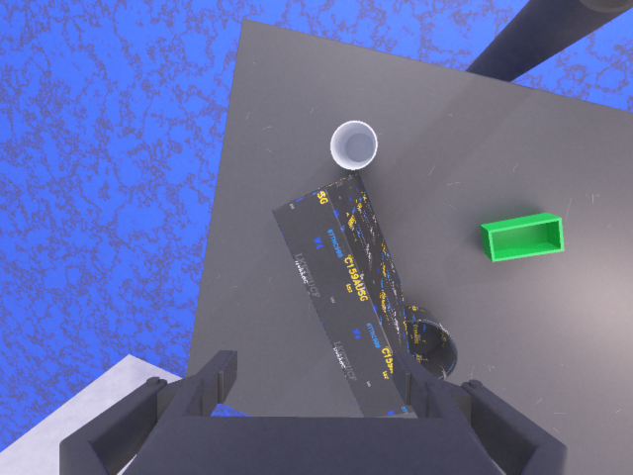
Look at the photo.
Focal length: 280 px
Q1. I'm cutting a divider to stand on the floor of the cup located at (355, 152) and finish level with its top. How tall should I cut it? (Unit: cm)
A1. 7.8

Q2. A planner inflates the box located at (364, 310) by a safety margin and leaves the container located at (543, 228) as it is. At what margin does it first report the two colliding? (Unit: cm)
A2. 12.5

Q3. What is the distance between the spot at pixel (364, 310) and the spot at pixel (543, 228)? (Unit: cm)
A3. 33.1

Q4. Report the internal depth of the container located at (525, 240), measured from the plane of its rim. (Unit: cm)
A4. 3.1

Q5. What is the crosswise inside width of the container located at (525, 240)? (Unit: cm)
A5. 3.8

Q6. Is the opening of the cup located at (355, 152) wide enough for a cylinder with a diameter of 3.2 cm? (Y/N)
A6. Y

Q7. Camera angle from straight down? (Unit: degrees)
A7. 20

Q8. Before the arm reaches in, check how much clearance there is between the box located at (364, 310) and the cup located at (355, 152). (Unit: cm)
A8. 0.6

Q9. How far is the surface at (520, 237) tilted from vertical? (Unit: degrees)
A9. 90

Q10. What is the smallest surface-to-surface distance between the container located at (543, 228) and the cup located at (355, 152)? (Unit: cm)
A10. 17.9

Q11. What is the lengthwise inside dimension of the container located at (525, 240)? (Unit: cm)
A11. 7.5

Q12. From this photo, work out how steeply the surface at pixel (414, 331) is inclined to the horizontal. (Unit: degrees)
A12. 0

